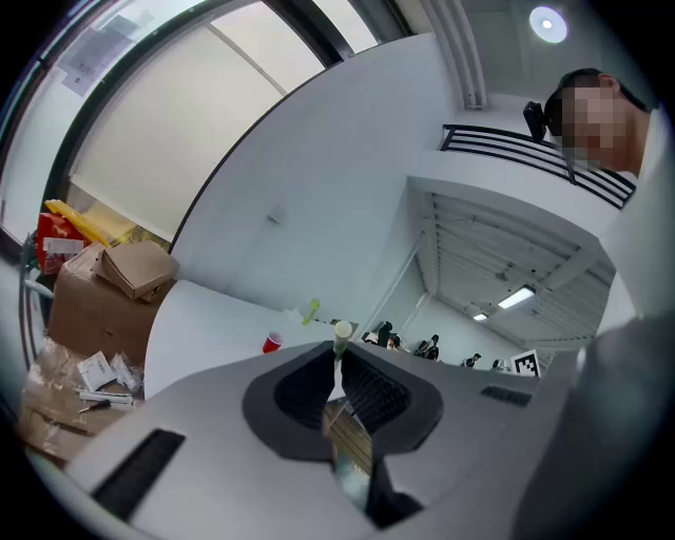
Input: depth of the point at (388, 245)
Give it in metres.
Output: Around 1.74 metres.
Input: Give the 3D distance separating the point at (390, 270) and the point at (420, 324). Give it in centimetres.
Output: Around 480 centimetres.
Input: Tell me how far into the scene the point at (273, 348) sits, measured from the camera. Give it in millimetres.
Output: Around 524 millimetres.
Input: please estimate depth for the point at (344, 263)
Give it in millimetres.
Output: Around 1352 millimetres.
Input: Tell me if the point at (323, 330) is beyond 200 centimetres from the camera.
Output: No.
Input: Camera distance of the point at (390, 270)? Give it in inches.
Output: Around 82 inches.
